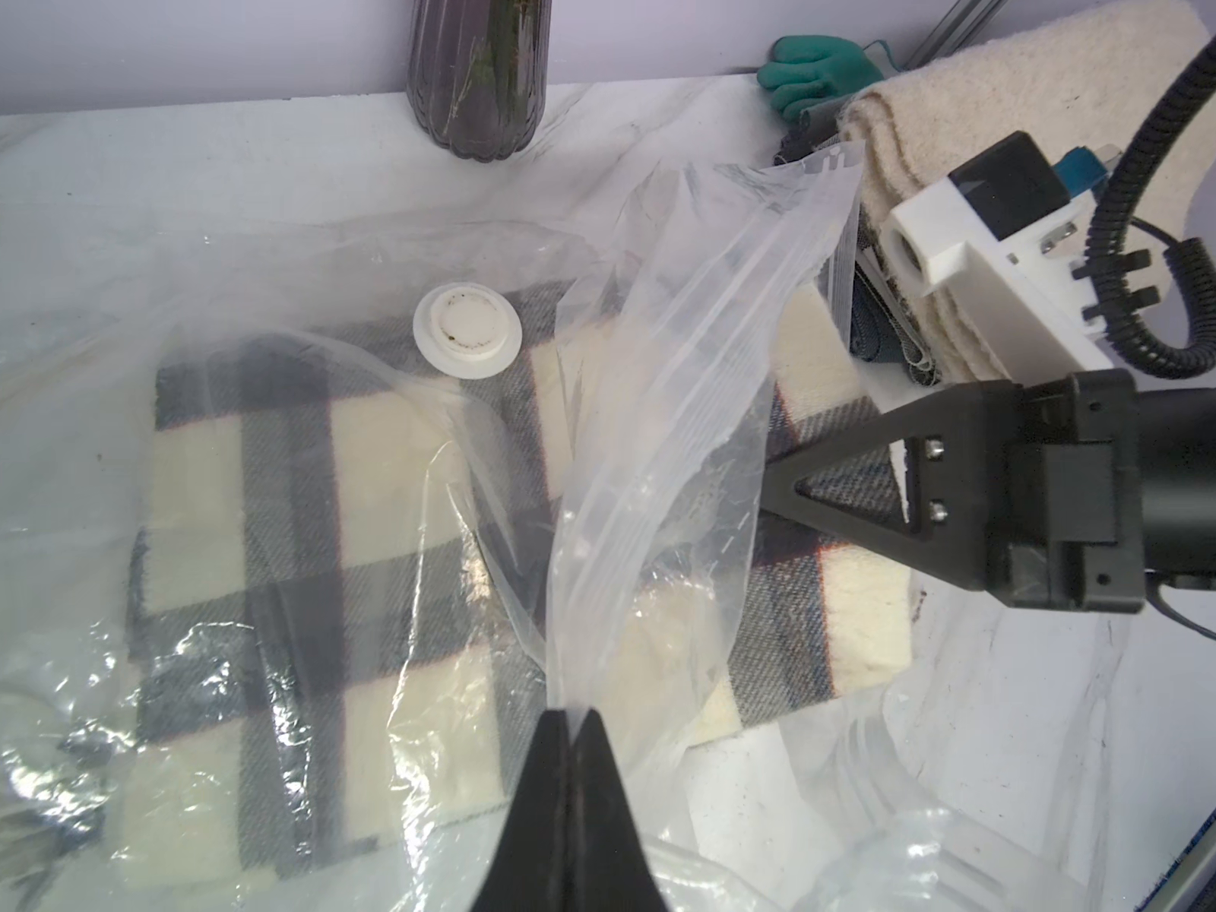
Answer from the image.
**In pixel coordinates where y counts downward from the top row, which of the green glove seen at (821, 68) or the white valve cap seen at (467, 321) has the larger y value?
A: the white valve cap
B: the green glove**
A

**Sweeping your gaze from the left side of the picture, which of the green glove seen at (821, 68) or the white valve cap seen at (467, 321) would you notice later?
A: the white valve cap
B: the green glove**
B

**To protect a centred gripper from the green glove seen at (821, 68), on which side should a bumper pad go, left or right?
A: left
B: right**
B

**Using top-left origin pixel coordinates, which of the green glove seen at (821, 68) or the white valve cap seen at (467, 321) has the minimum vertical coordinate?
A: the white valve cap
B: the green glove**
B

